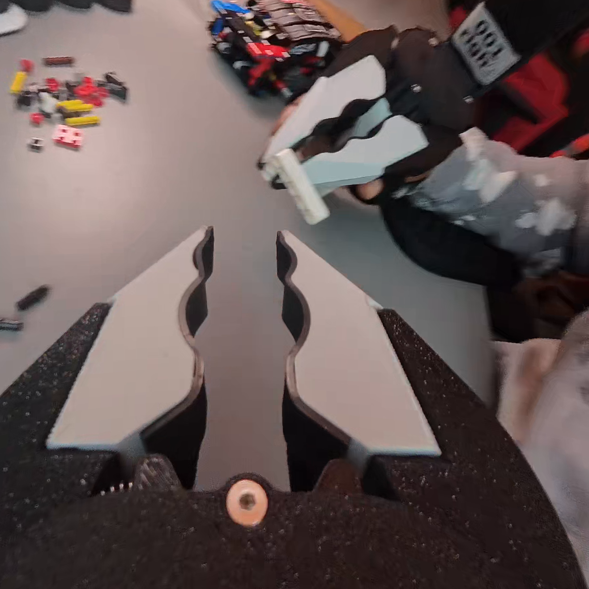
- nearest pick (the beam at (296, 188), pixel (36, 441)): pixel (36, 441)
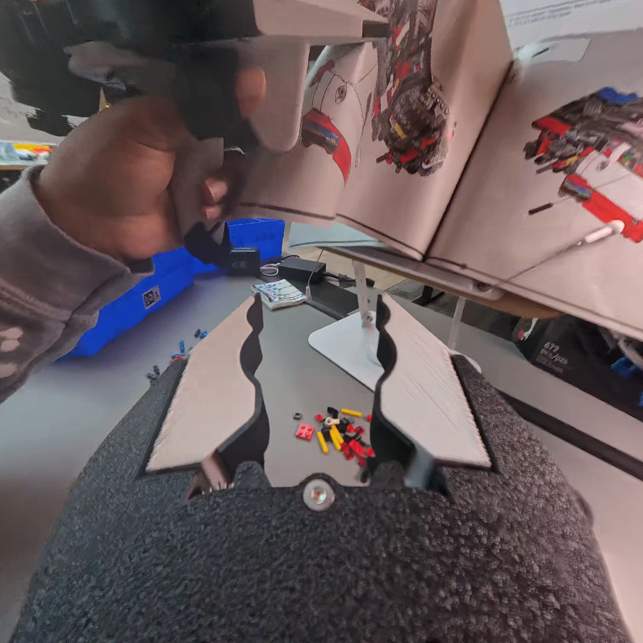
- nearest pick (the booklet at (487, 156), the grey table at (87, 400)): the booklet
